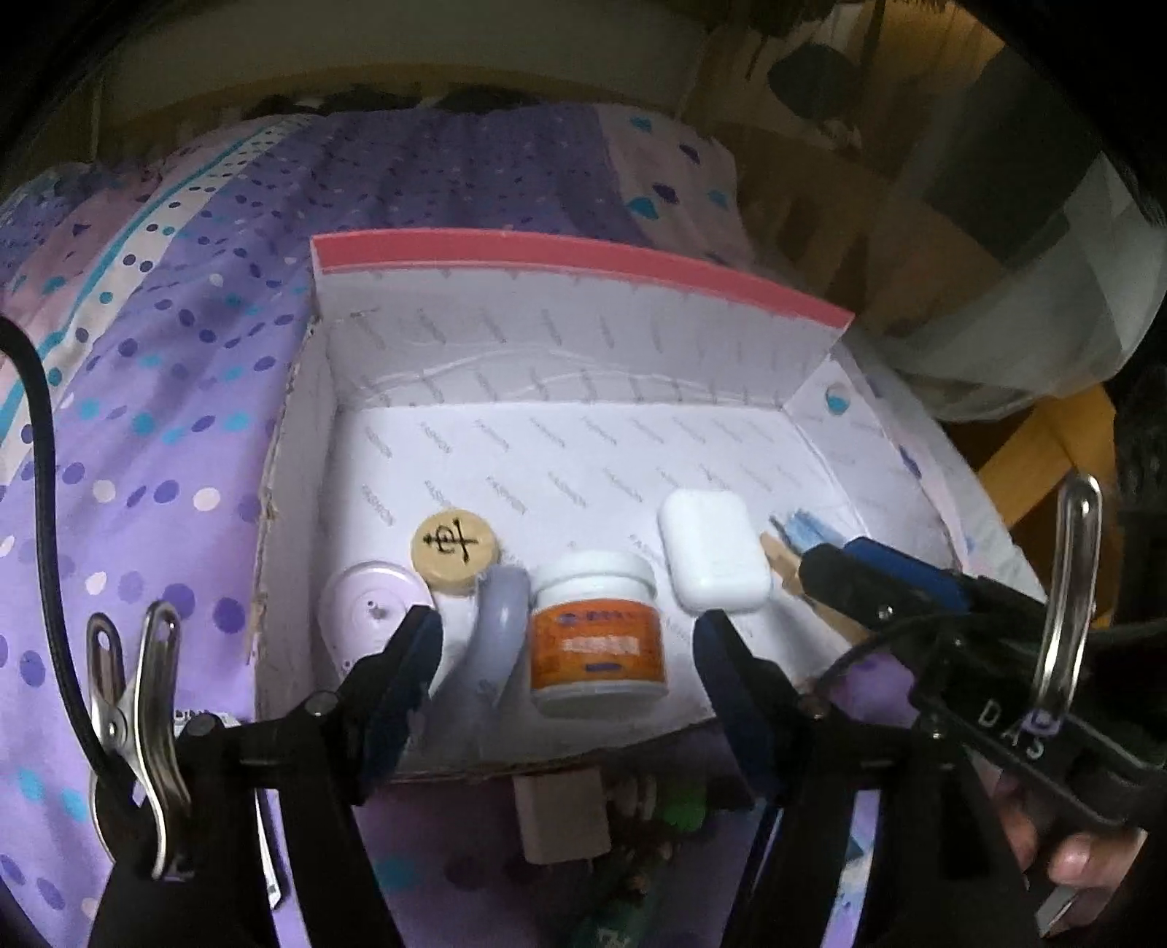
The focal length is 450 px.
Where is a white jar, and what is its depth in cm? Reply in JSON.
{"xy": [593, 633], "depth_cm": 11.5}
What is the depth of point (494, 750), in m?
0.12
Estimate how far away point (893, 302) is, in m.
0.45
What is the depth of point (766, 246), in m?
0.66
